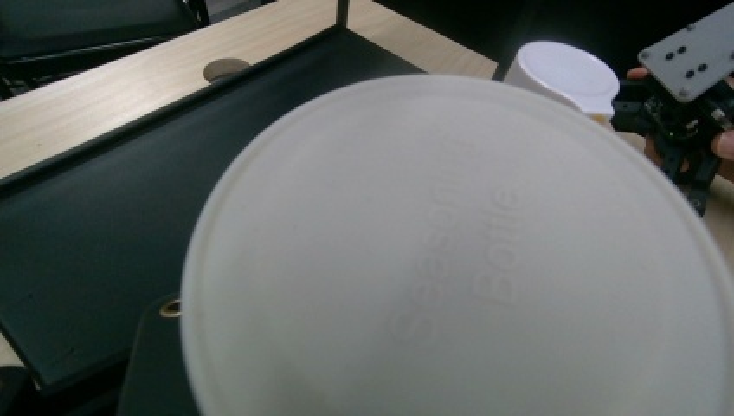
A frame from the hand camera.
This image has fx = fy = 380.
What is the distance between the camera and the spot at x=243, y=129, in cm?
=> approx. 32.3 cm
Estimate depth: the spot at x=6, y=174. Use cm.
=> approx. 27.6 cm
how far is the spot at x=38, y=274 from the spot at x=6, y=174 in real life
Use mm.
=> approx. 107 mm
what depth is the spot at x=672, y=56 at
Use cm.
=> approx. 26.7 cm
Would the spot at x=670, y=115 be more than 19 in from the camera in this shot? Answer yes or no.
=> no
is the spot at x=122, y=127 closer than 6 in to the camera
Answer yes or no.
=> no
